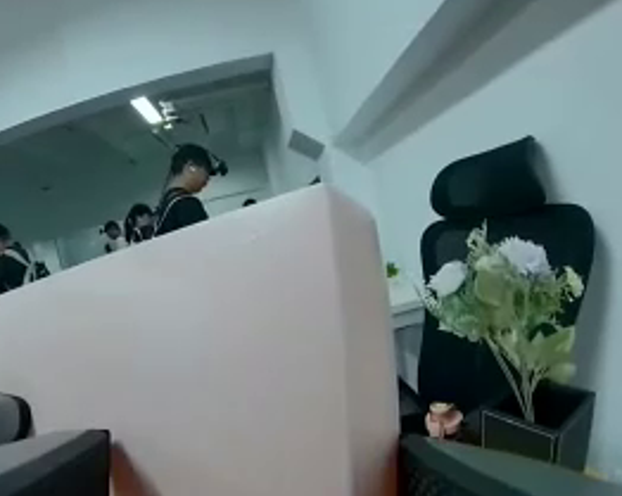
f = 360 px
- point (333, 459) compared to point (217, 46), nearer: point (333, 459)
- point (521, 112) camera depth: 31.4 inches
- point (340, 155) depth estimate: 77.3 inches
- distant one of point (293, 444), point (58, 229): point (58, 229)
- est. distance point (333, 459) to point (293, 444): 0.3 inches
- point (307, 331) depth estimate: 3.0 inches
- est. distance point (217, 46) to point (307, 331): 90.3 inches
